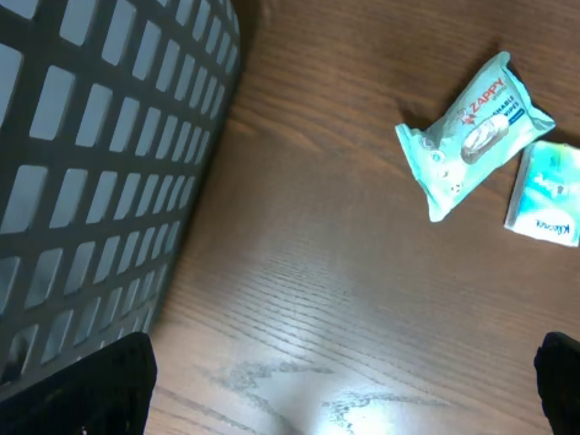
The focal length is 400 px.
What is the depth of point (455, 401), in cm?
34.4
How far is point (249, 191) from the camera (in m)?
0.35
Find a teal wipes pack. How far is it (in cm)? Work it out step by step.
Position in the image: (492, 123)
Edge pixels: (414, 176), (529, 94)
Size in pixels = √((529 − 414)² + (176 − 94)²) = 141 px
Real size ≈ 10.4 cm
Distance = focal length × real size ÷ size in pixels = 400 × 10.4 ÷ 141 = 29.5 cm
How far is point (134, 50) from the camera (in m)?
0.17
